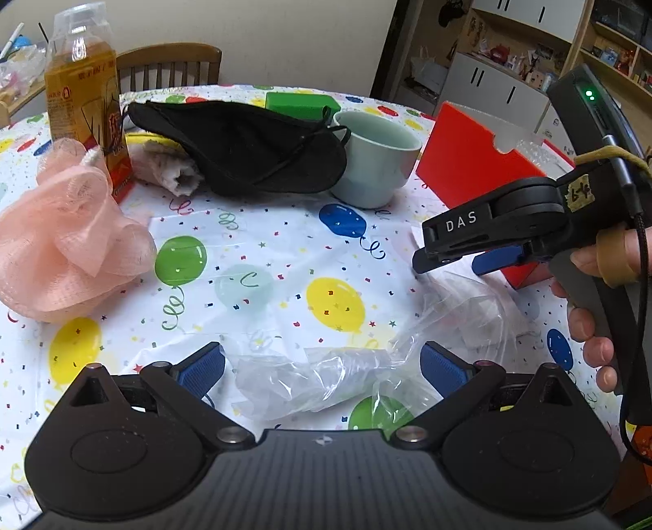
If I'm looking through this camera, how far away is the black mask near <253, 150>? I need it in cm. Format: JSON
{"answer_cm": 24.9}

